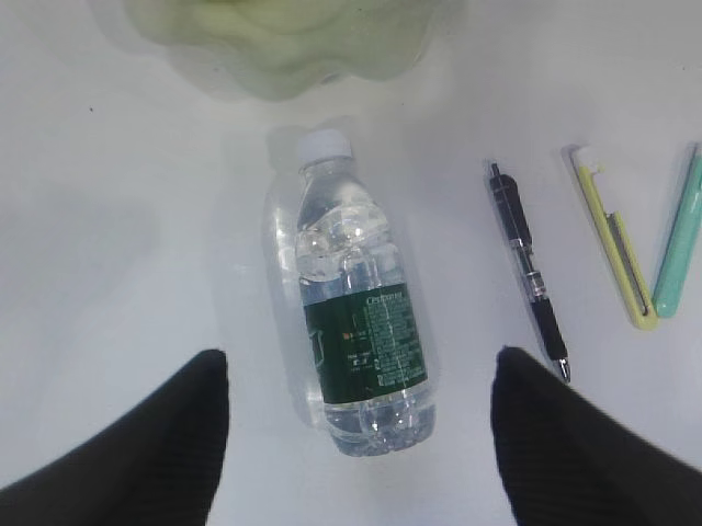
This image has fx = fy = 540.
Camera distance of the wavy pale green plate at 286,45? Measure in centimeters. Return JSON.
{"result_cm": 34.9}
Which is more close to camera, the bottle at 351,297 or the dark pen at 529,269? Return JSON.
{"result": "bottle"}
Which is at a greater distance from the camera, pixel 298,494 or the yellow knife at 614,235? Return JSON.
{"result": "yellow knife at 614,235"}
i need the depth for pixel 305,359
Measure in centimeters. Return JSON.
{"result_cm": 32.4}
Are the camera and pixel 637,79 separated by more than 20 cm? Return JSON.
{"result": true}
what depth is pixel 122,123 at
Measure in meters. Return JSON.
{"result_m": 0.329}
